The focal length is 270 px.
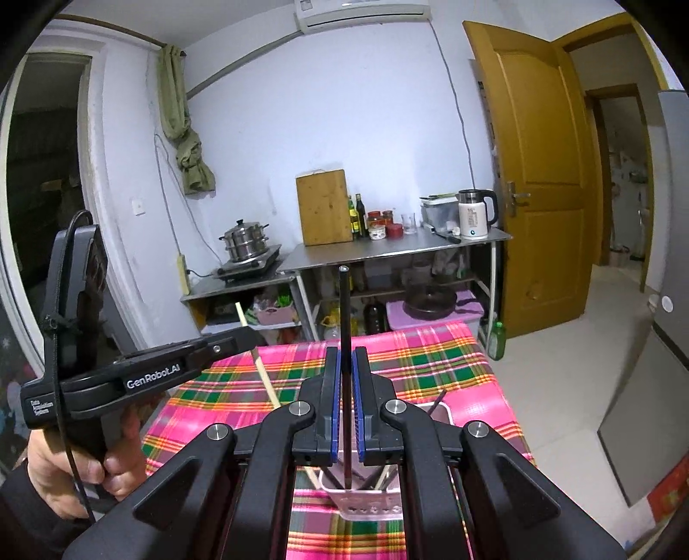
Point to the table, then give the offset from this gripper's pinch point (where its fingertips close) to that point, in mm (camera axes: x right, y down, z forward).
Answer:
(431, 366), offset (186, 127, 396)

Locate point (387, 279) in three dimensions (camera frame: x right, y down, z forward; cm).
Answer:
(27.4, -6.4, 161.5)

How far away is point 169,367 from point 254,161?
172.7 cm

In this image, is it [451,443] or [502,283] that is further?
[502,283]

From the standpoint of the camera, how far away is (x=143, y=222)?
1092 mm

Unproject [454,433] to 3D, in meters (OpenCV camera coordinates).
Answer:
(0.034, 0.044, 0.067)

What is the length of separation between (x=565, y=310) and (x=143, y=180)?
2.791 meters

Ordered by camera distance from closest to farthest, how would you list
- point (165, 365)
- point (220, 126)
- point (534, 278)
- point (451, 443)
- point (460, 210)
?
point (451, 443) < point (165, 365) < point (460, 210) < point (534, 278) < point (220, 126)

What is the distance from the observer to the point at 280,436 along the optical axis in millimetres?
65

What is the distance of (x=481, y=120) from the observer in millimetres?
1276

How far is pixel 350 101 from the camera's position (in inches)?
52.65

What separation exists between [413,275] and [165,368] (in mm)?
1569

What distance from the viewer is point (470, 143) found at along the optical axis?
53.32 inches

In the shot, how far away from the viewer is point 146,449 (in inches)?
15.04

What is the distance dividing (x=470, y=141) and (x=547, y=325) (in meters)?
1.338

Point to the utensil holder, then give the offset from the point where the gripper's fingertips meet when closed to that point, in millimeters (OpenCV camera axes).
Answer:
[370, 504], offset (32, 215, 105)

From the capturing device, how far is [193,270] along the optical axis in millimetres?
1491

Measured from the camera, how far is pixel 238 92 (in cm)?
131.2

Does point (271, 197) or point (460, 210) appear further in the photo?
point (271, 197)
